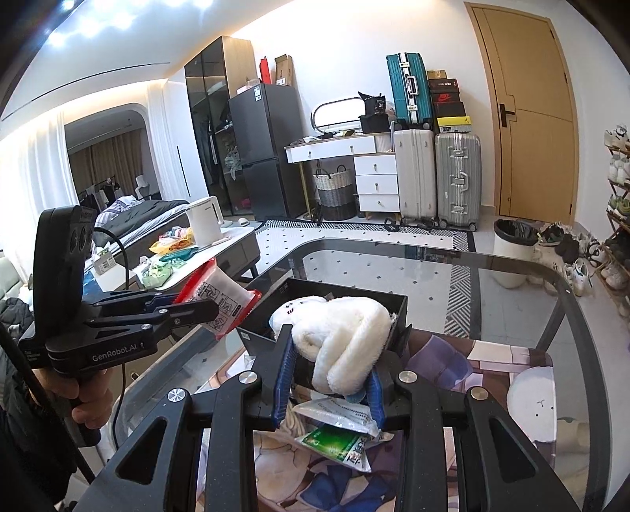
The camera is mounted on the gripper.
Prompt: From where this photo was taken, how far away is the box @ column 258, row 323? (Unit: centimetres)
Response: 30.4 centimeters

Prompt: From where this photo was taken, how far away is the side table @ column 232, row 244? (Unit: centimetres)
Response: 102.6 centimeters

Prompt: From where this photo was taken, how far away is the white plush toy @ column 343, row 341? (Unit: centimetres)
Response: 9.2 centimeters

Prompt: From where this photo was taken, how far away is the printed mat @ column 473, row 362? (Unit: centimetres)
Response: 25.8 centimeters

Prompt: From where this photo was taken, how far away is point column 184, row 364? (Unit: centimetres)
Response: 32.7 centimeters

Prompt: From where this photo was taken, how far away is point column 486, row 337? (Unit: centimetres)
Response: 29.8 centimeters

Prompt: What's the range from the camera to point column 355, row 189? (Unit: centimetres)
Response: 205.9 centimeters

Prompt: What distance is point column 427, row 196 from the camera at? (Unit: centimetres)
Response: 162.8 centimeters

